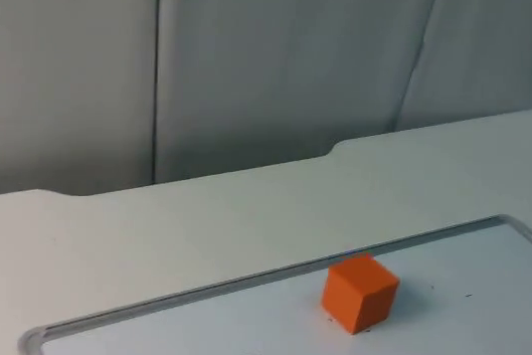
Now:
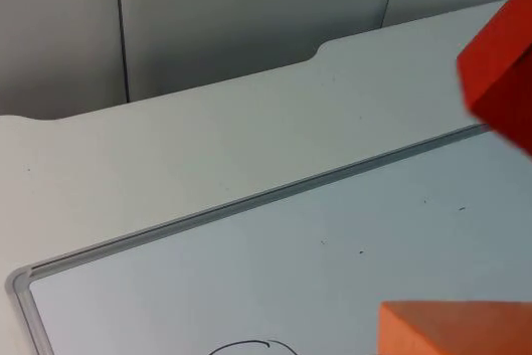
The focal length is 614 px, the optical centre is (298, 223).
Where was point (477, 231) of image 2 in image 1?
[484, 320]
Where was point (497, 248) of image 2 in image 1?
[505, 338]
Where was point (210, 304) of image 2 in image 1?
out of view
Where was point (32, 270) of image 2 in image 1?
[46, 330]
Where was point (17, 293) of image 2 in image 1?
[29, 352]
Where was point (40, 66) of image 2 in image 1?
[74, 147]
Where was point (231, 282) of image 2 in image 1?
[239, 353]
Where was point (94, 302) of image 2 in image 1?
out of view
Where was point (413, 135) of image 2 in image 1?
[423, 227]
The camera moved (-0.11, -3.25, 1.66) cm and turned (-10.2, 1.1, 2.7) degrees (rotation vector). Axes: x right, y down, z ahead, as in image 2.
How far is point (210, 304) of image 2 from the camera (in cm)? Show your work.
Match in image 1: out of view, so can't triangulate
Estimated depth ≈ 53.0 cm
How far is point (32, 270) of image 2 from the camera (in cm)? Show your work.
Match in image 1: (46, 330)
Lens distortion: small
Without the rotation = (46, 330) rotated by (10.2, -1.1, -2.7) degrees = (39, 232)
Parallax in y = 232 − 270 = -38 px
Pixels from centre = 232 − 223 = 9 px
Depth = (focal length × move down − pixels from centre × move ahead) ÷ parallax = (614 × (-3.25) − 9 × 1.66) ÷ (-38) = (-1995.5 − 14.94) ÷ (-38) = -2010.44 ÷ (-38) = 52.9 cm
